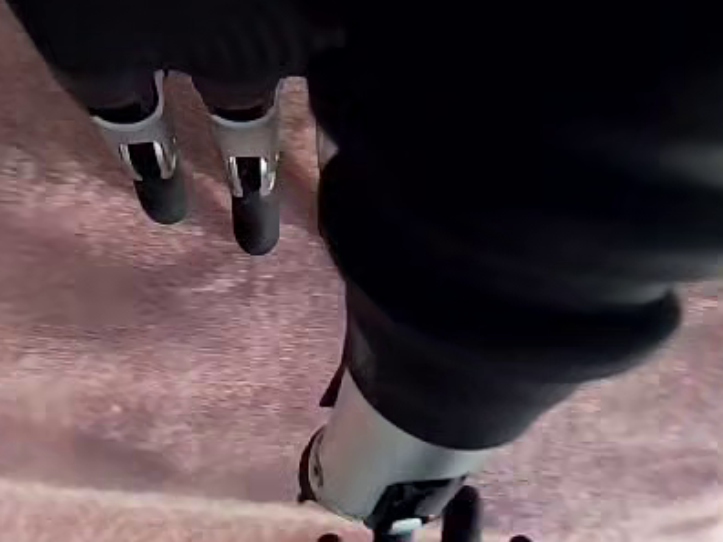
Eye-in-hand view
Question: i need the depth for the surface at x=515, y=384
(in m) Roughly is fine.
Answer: roughly 0.07m

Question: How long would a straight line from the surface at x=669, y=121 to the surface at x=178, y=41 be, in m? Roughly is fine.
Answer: roughly 0.06m

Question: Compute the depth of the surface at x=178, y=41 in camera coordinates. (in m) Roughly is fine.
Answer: roughly 0.08m

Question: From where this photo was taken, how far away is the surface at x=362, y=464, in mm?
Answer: roughly 102mm

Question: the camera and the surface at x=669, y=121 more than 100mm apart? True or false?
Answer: false

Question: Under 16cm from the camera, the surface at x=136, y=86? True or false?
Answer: true

